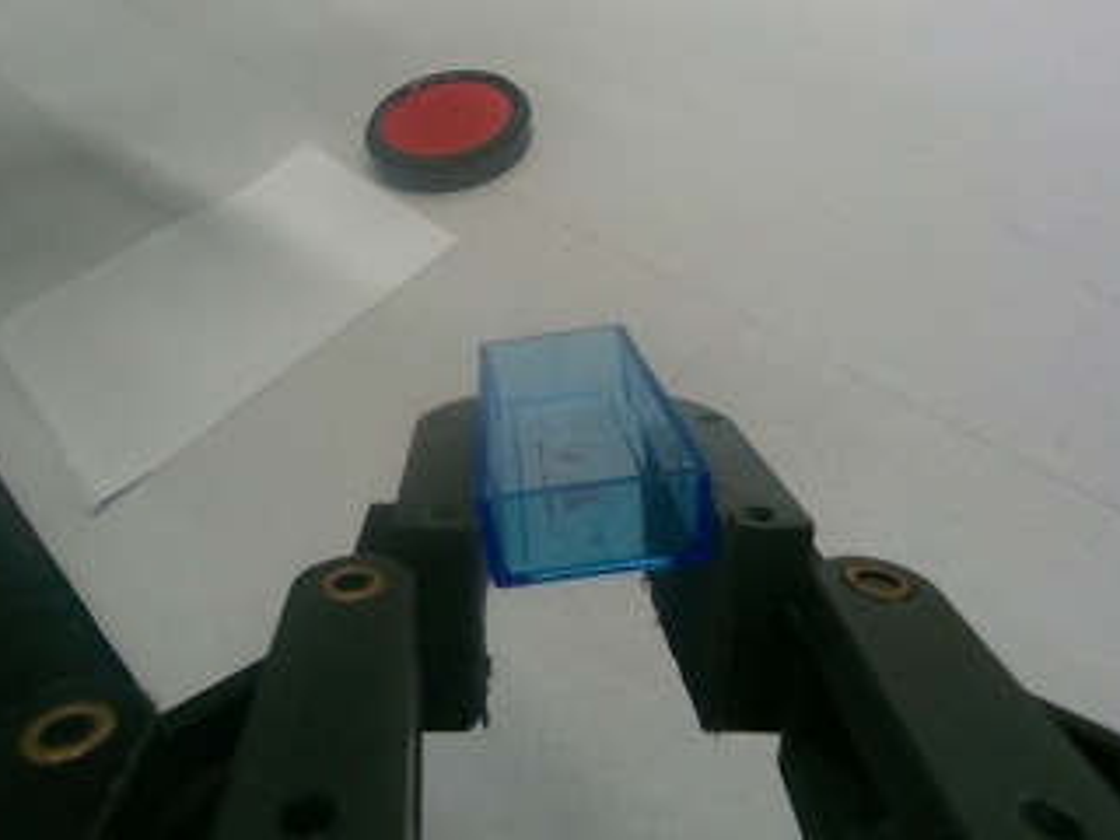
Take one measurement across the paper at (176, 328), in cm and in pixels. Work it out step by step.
Physical size ≈ 15.0 cm
Endpoints: (44, 419), (379, 189)
Apparent size = √((379 − 44)² + (419 − 189)²) = 406 px
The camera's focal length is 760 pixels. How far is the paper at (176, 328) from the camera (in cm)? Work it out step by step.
Depth = focal length × physical size ÷ apparent size = 760 × 15.0 ÷ 406 = 28.1 cm
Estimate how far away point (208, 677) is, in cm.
19.6
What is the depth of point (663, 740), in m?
0.171
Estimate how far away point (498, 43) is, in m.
0.367
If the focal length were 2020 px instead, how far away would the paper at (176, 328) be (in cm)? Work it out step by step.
Depth = focal length × physical size ÷ apparent size = 2020 × 15.0 ÷ 406 = 74.6 cm
